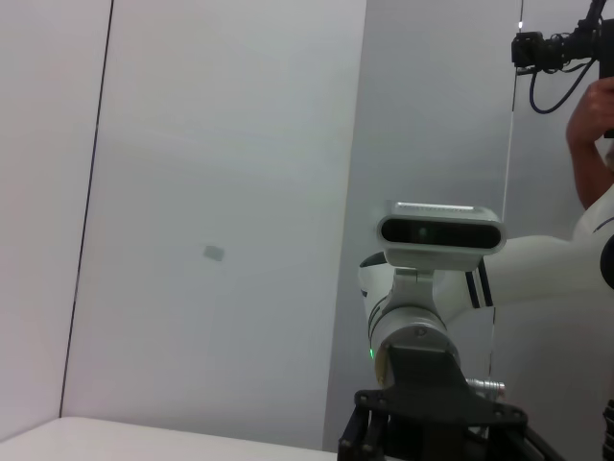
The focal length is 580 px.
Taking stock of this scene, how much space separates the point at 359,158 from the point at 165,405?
63.7 centimetres

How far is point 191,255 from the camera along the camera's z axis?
0.895 m

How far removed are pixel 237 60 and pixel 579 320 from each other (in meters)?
0.846

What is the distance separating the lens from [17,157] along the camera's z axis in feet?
2.329

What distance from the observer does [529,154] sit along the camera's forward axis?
121.9 centimetres

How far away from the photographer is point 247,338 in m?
0.896

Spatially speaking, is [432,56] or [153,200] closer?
[153,200]

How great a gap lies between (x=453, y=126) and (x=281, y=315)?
1.944ft

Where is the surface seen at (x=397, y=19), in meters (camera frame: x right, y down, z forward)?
(0.208, -0.457, 1.260)

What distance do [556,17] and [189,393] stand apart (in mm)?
1044

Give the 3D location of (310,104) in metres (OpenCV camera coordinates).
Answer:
(0.015, -0.203, 0.919)

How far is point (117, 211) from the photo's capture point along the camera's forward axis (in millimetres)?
892

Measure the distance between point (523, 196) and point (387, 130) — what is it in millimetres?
312

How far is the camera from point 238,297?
2.946 feet

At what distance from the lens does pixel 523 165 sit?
4.001 feet

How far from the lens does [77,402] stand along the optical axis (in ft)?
2.887

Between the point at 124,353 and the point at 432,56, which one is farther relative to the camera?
the point at 432,56

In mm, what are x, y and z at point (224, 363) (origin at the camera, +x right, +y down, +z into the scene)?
(-117, 199, 892)

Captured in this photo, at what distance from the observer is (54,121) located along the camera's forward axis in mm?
783

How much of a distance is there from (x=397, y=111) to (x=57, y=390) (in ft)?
2.740

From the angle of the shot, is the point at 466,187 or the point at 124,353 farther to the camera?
the point at 466,187
